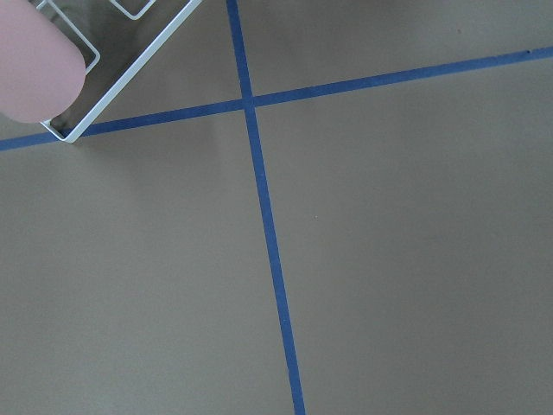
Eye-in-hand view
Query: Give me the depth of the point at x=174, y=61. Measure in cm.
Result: 37.4cm
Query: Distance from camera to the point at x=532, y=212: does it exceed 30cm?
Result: yes
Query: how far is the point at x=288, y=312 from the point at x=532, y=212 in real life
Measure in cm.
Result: 24.7cm
